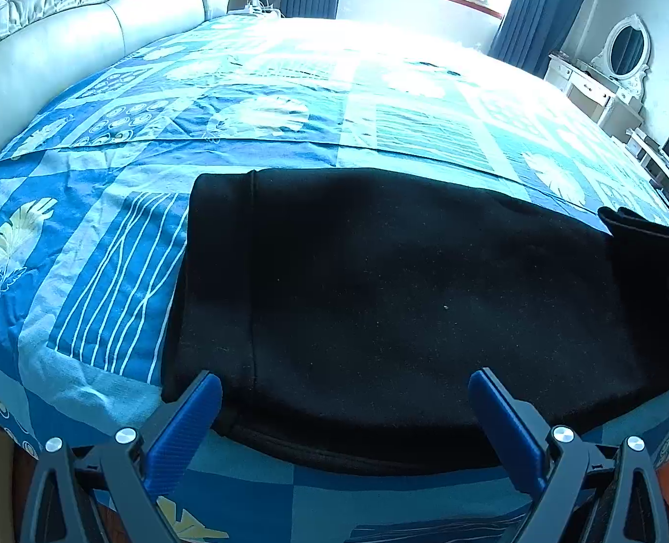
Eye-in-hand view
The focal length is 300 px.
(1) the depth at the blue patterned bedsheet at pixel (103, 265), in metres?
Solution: approximately 0.177 m
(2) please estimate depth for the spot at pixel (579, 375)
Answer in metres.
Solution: approximately 0.139 m
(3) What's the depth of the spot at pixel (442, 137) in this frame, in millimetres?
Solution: approximately 342 mm
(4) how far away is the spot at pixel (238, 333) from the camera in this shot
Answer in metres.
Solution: approximately 0.142 m
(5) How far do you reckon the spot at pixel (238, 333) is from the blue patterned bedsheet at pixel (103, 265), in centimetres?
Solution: approximately 13.6 cm
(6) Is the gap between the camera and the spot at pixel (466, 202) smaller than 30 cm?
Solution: yes
